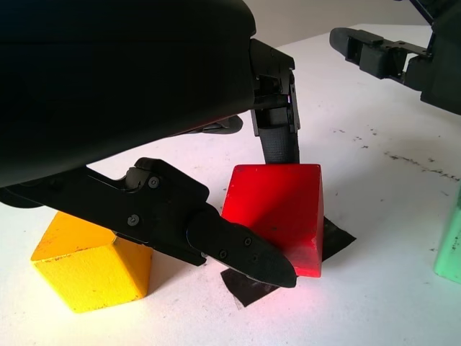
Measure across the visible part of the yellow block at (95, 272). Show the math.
True span: about 6.7 cm
Edges: (37, 246), (145, 295)
Apparent span = sqrt((145 - 37)^2 + (295 - 246)^2) = 119 px
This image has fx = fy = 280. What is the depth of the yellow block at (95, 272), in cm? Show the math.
Depth = focal length * true span / apparent span = 280 * 6.7 / 119 = 15.8 cm
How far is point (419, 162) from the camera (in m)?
0.236
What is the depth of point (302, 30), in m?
0.630
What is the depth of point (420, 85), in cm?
17.2
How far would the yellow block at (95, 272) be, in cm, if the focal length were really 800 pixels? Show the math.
Depth = focal length * true span / apparent span = 800 * 6.7 / 119 = 45.0 cm
